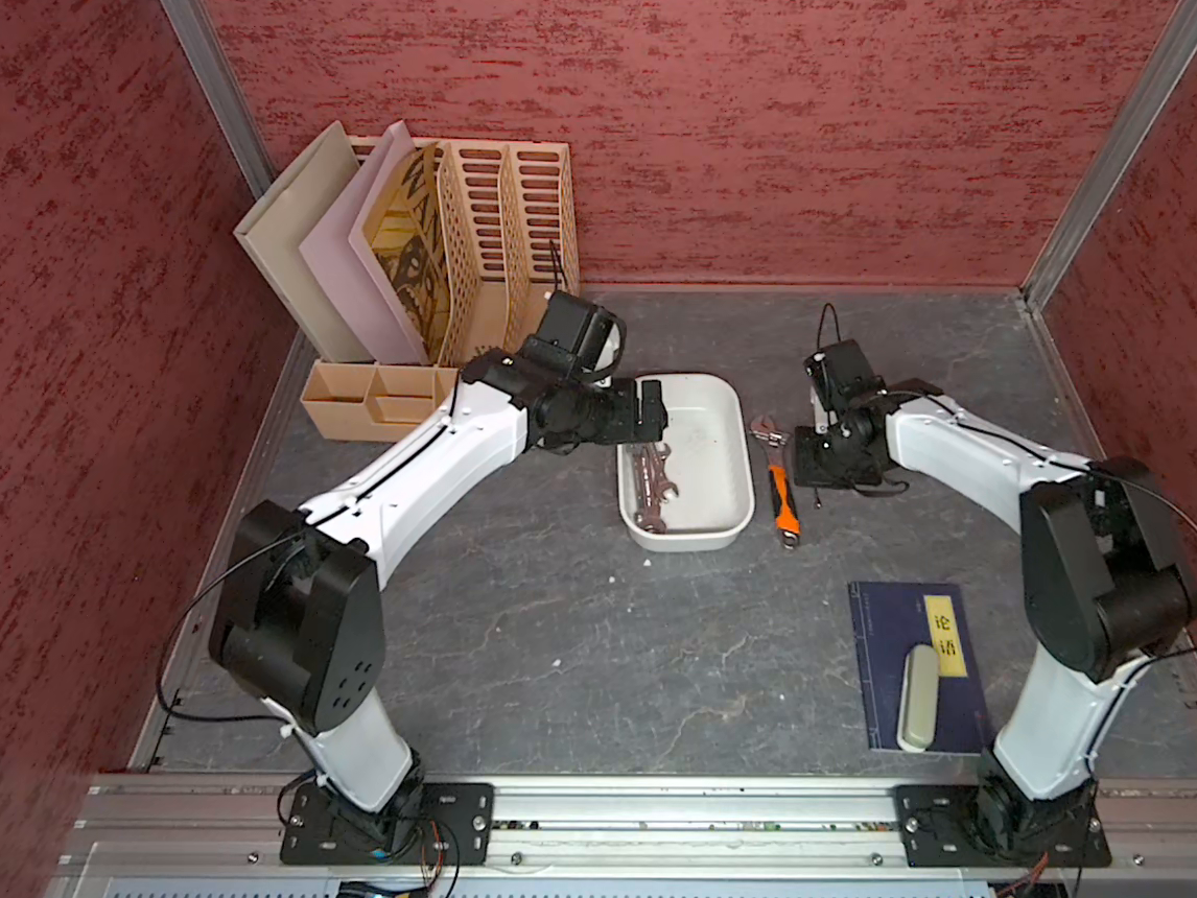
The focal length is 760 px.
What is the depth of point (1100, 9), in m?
0.92
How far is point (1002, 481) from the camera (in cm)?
56.2
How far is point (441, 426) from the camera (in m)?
0.56
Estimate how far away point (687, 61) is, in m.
0.96
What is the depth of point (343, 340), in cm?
98.3
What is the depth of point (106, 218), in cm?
78.5
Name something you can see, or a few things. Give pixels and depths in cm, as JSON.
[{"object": "orange handled adjustable wrench", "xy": [788, 524], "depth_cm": 96.1}, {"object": "grey-green folder board", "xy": [274, 236], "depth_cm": 89.0}, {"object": "aluminium front rail frame", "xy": [586, 882], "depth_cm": 74.4}, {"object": "beige eraser case", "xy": [919, 716], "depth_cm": 79.3}, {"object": "lilac folder board", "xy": [333, 259], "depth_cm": 90.9}, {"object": "dark blue notebook", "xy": [891, 620], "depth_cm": 88.8}]
